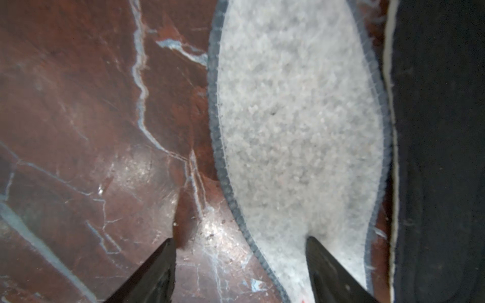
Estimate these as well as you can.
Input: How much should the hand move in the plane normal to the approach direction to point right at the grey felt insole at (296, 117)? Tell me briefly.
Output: It's 2.4 centimeters right and 6.6 centimeters up.
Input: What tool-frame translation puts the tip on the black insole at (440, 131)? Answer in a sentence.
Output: The three-part move needed to put the fingertips on the black insole at (440, 131) is 9.1 centimeters right, 6.0 centimeters up and 1.1 centimeters forward.
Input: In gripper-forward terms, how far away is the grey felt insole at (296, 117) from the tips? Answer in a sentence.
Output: Ignoring sideways offset, the grey felt insole at (296, 117) is ahead of the fingertips along the gripper's pointing direction by 1.1 centimeters.
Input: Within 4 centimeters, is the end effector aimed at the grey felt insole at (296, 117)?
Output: No
